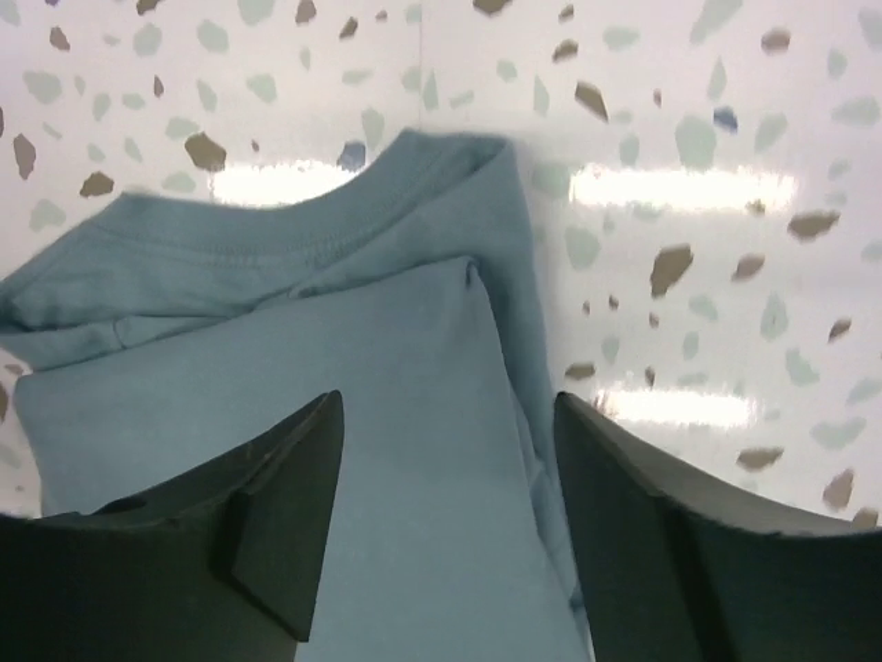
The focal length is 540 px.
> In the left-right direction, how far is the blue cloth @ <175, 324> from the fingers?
Left by 5.4 inches
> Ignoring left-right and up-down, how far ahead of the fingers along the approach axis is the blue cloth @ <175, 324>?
Approx. 3.8 inches
